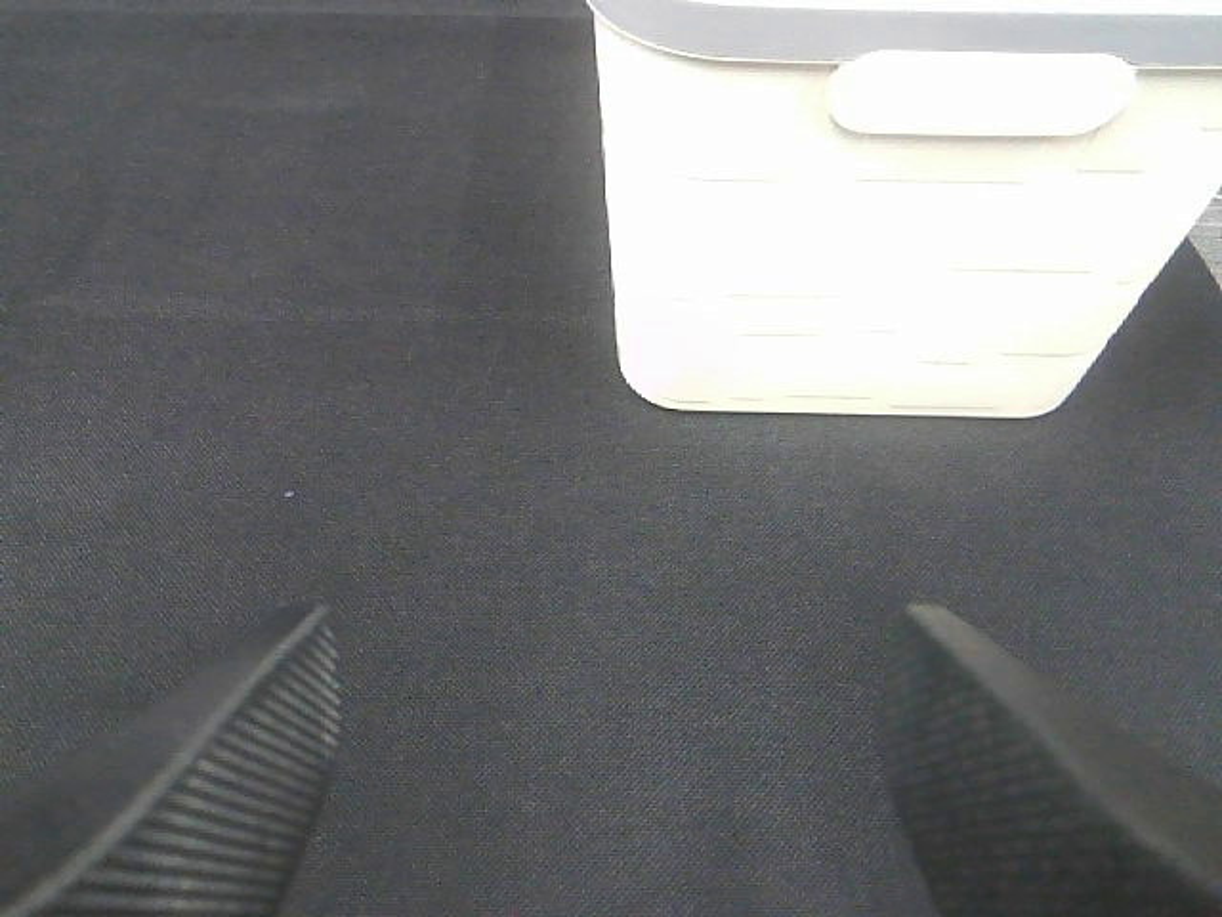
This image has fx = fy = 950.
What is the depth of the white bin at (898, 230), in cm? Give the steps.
True size ~ 21.0 cm
Edge pixels: (608, 209), (1203, 209)
Size in pixels = 1203 - 608 = 595 px
Depth = focal length * true size / size in pixels = 950 * 21.0 / 595 = 33.5 cm
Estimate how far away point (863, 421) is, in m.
0.450
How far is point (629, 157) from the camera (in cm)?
33.0
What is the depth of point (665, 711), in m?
0.362
